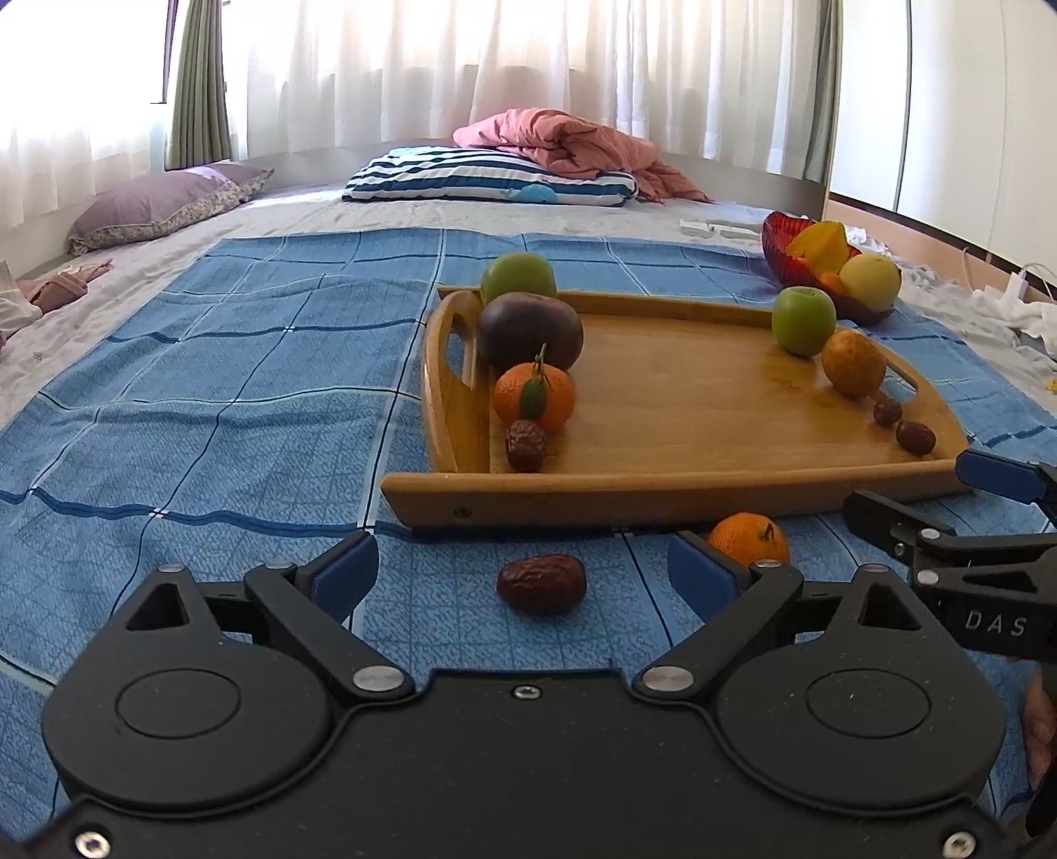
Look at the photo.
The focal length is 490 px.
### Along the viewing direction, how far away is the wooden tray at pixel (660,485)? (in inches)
Roughly 7.5 inches

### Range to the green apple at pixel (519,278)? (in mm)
Roughly 328 millimeters

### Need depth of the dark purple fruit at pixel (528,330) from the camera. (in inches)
Roughly 10.8 inches

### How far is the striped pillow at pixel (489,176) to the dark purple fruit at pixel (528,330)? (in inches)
Roughly 35.4 inches

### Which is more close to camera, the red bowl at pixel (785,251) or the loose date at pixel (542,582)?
The loose date

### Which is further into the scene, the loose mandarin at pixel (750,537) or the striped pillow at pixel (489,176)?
The striped pillow

